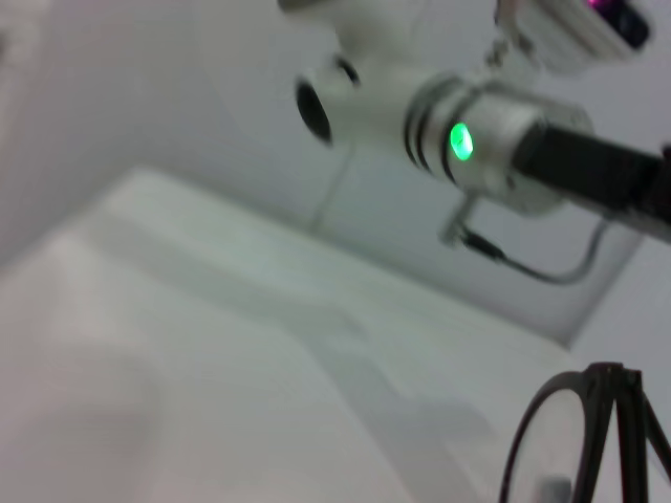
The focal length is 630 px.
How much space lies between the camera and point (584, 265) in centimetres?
84.2

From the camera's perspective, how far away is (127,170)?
0.78 meters

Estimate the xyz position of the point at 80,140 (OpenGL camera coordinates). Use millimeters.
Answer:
(-315, 135, -769)

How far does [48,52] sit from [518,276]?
2.089 ft

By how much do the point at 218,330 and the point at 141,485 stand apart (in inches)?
6.85

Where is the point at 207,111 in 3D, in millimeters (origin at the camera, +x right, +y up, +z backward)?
(-161, 168, -758)

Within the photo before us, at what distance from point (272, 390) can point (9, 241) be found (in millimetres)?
538

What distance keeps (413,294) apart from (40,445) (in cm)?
51.4

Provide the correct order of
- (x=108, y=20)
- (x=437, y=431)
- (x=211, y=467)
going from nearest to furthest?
1. (x=211, y=467)
2. (x=437, y=431)
3. (x=108, y=20)

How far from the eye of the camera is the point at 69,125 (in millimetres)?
763

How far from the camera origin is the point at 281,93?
0.75 metres

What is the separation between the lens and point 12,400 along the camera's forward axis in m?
0.34

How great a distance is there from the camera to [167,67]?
0.74 metres

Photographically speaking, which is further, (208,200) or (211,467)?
(208,200)

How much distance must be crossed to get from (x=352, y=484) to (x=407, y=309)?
329 mm

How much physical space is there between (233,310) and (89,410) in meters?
0.18

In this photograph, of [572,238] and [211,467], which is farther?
[572,238]

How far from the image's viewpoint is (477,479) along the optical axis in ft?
1.56

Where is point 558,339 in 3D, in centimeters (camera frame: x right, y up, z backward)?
(29.6, -11.8, -87.8)

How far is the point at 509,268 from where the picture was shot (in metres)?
0.84

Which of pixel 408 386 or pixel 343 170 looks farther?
pixel 343 170

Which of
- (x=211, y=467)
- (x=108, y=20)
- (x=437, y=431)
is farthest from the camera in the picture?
(x=108, y=20)

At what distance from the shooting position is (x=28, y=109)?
2.482ft
